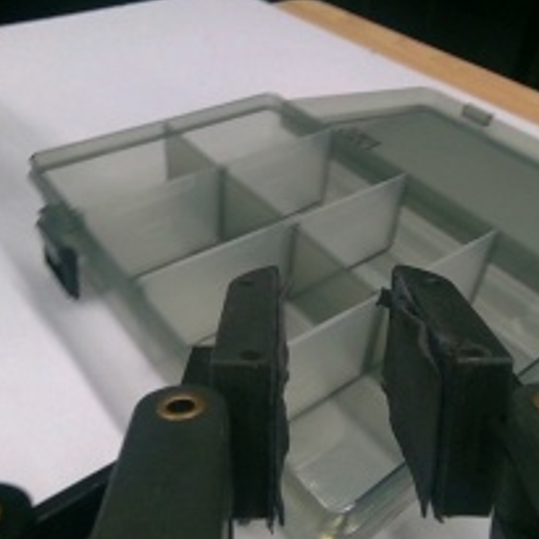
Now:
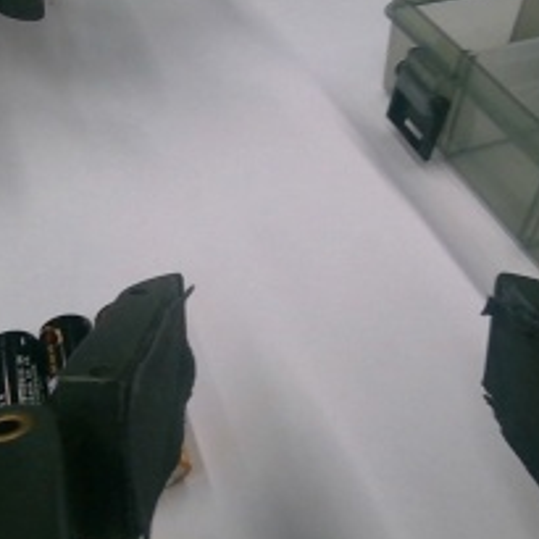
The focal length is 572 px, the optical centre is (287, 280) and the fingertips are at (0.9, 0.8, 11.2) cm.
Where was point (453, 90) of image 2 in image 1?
[75, 241]
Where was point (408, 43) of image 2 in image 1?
[41, 203]
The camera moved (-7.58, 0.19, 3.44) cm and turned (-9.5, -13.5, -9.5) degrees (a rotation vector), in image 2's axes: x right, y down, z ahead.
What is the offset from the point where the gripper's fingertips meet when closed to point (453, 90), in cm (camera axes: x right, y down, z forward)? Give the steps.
In image 1: (75, 241)
Lens distortion: small
Without the rotation = (75, 241) rotated by (9.5, 13.5, 9.5) degrees = (231, 126)
Disparity in x = 231 - 453 = -222 px
Pixels from centre = 231 - 287 = -56 px
Depth = (focal length * move right - pixels from centre * move ahead) / disparity = (572 * (-7.58) - (-56) * 3.44) / (-222) = (-4335.76 - (-192.64)) / (-222) = -4143.12 / (-222) = 18.7 cm
Right of the camera = (x - centre x) * depth / focal length = (453 - 287) * 18.7 / 572 = 5.4 cm
Down from the camera = (y - centre y) * depth / focal length = (90 - 280) * 18.7 / 572 = -6.2 cm
Offset = (right, down, depth) - fingertips = (5.4, -6.2, 18.7) - (0.9, 0.8, 11.2) = (4.5, -7.0, 7.5) cm
Between the fingers? no
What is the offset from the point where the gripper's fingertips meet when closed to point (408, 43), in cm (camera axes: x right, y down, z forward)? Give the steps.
In image 1: (41, 203)
Lens distortion: small
Without the rotation = (41, 203) rotated by (9.5, 13.5, 9.5) degrees = (205, 84)
Disparity in x = 205 - 408 = -203 px
Pixels from centre = 205 - 287 = -82 px
Depth = (focal length * move right - pixels from centre * move ahead) / disparity = (572 * (-7.58) - (-82) * 3.44) / (-203) = (-4335.76 - (-282.08)) / (-203) = -4053.68 / (-203) = 20.0 cm
Right of the camera = (x - centre x) * depth / focal length = (408 - 287) * 20.0 / 572 = 4.2 cm
Down from the camera = (y - centre y) * depth / focal length = (43 - 280) * 20.0 / 572 = -8.3 cm
Offset = (right, down, depth) - fingertips = (4.2, -8.3, 20.0) - (0.9, 0.8, 11.2) = (3.3, -9.1, 8.8) cm
Between the fingers? no
